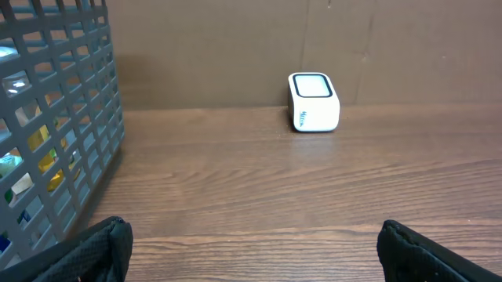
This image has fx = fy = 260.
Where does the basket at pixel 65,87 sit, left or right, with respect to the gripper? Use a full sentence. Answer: In this image, the basket at pixel 65,87 sits on the gripper's left.
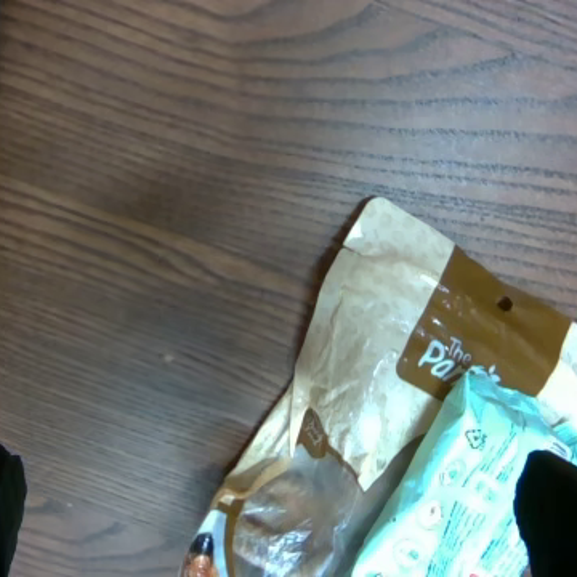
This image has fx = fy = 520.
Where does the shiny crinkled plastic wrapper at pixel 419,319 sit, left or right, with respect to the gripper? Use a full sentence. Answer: In this image, the shiny crinkled plastic wrapper at pixel 419,319 sits on the gripper's right.
